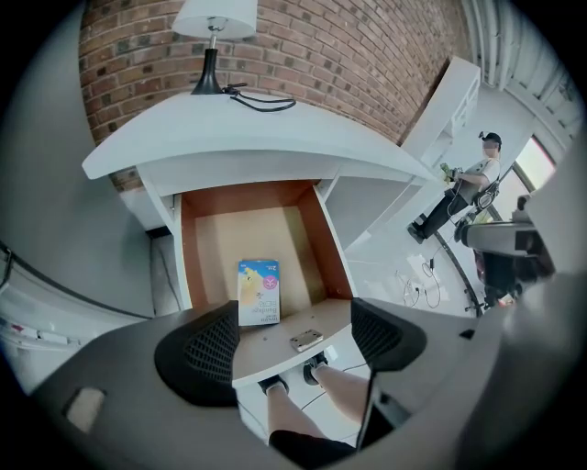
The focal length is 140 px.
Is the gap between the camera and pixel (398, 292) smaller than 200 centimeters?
Yes
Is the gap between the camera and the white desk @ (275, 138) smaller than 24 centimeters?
Yes
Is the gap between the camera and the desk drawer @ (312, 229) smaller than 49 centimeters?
Yes
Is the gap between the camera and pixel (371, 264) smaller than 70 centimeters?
No
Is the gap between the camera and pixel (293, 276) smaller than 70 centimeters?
Yes
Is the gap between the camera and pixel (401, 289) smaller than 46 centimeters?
No
